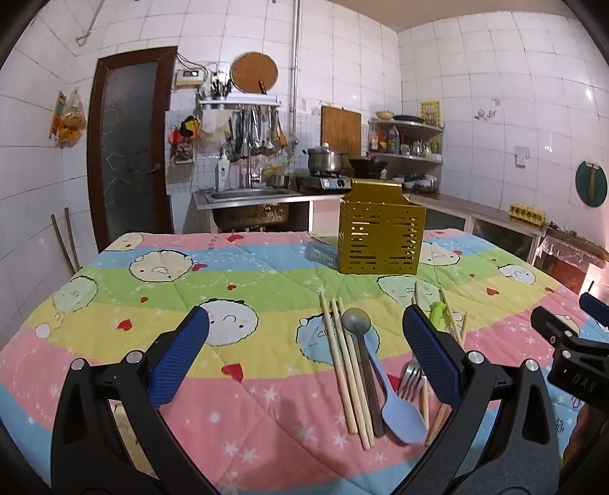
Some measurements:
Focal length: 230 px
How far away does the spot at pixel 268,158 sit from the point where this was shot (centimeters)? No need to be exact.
around 165 cm
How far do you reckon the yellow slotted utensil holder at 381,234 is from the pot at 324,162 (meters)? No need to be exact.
around 1.21 m
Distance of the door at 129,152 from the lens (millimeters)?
around 1208 mm
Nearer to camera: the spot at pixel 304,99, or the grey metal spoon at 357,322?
the grey metal spoon at 357,322
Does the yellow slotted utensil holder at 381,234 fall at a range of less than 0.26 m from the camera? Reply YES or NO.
NO
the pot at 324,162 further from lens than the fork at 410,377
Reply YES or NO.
YES
